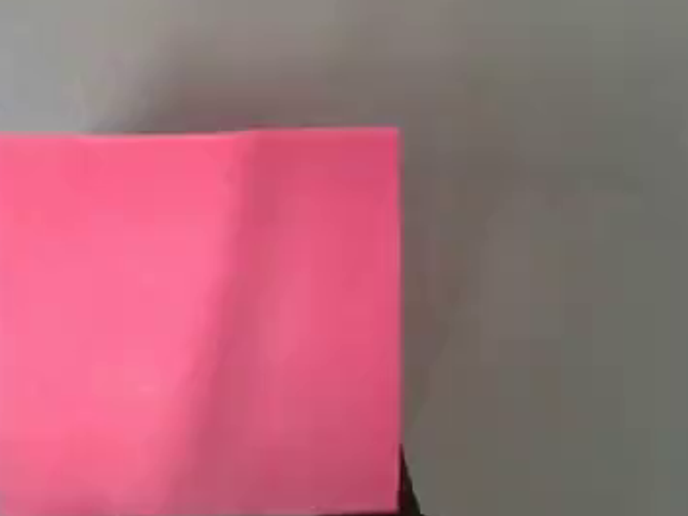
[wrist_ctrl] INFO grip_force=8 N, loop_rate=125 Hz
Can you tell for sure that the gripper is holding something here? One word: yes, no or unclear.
Unclear
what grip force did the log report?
8 N
Range to the spot seen at (198, 325)? (in meters)
Around 0.103m
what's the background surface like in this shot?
It's a plain, blurry grey surface with some soft shadows.
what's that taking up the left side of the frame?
It's a flat, bright pink square-edged thing, maybe a piece of paper or a sticky note.
